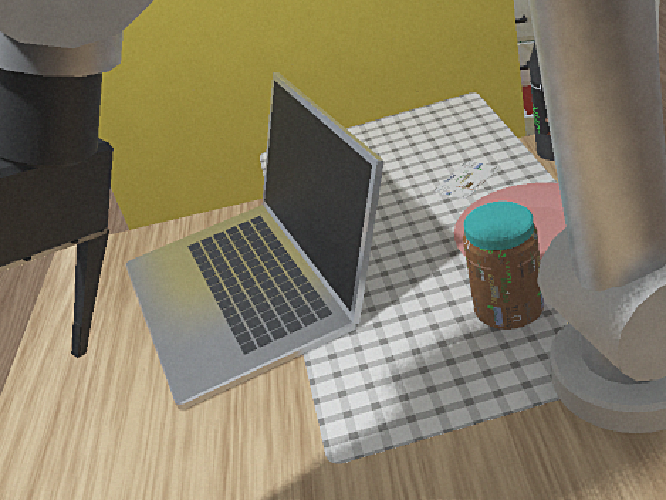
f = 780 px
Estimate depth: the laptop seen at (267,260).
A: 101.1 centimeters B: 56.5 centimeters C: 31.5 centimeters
A: 101.1 centimeters
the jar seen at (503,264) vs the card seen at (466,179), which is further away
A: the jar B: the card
B: the card
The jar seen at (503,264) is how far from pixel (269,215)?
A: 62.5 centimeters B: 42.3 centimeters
B: 42.3 centimeters
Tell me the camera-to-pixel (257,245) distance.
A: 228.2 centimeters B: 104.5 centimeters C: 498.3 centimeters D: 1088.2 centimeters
B: 104.5 centimeters
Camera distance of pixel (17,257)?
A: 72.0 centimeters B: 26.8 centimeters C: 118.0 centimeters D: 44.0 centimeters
D: 44.0 centimeters
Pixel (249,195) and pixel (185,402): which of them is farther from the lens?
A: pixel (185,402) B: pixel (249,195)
B: pixel (249,195)
